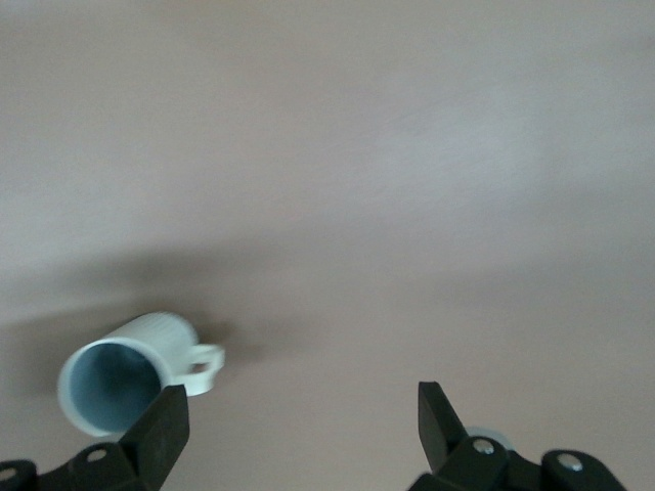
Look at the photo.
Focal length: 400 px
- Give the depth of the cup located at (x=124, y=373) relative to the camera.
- 14.6 inches
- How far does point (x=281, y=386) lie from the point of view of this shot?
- 16.5 inches
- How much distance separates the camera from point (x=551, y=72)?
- 15.9 inches
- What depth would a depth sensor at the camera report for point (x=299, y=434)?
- 16.7 inches
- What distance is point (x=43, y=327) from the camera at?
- 15.6 inches
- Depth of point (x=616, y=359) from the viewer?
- 17.1 inches
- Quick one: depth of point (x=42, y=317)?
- 15.5 inches
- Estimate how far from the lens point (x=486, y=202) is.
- 16.2 inches
